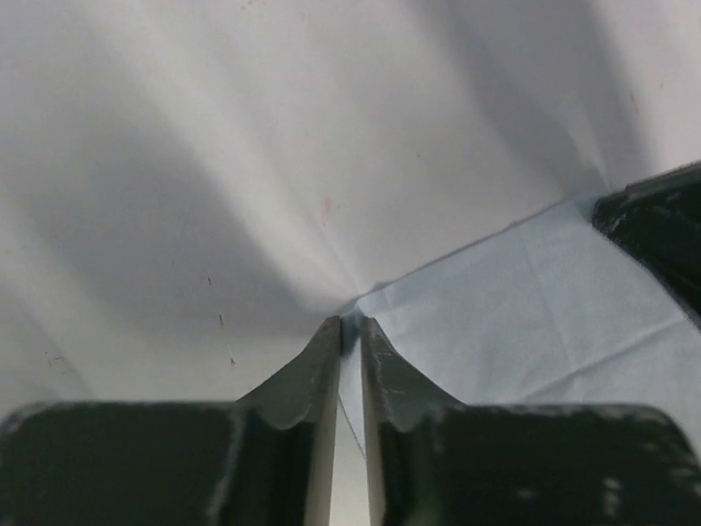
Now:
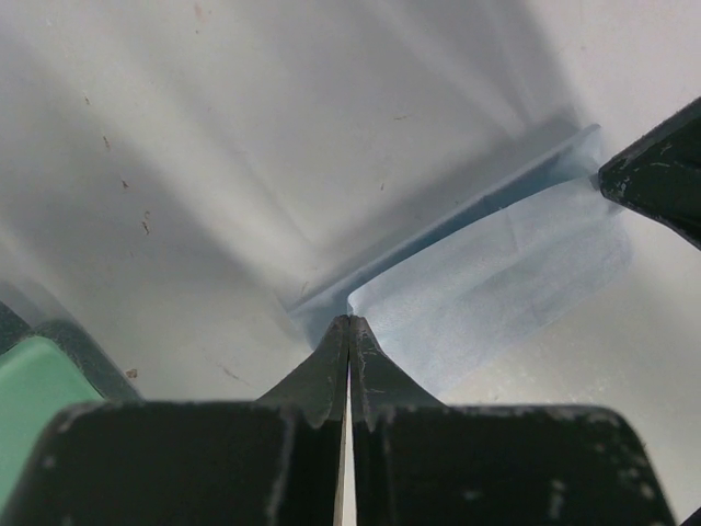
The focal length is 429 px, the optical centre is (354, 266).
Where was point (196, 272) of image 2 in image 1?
hidden
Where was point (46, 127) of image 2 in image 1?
[168, 307]
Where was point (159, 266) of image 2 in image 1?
hidden
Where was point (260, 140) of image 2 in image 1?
hidden
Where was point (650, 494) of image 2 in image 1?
on the gripper
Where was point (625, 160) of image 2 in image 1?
moved
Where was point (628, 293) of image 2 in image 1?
out of view
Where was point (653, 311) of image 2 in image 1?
out of view
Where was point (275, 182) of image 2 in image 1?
hidden
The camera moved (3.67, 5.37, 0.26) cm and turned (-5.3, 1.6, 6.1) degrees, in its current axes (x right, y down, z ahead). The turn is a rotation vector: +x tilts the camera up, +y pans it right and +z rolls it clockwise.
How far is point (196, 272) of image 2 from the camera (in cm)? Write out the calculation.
Same point in image 1: hidden, so can't triangulate
Estimated depth ≈ 15.9 cm
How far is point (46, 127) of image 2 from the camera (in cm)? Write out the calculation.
Same point in image 1: (168, 307)
Lens distortion: small
Corrected for the turn = (168, 307) rotated by (5.3, -1.6, -6.1) degrees = (158, 288)
Disparity in y = 288 - 127 = 161 px
Pixels from centre = 288 - 266 = 22 px
Depth = (focal length × move down - pixels from centre × move ahead) / disparity = (429 × 5.37 - 22 × 0.26) / 161 = (2303.73 - 5.72) / 161 = 2298.01 / 161 = 14.3 cm
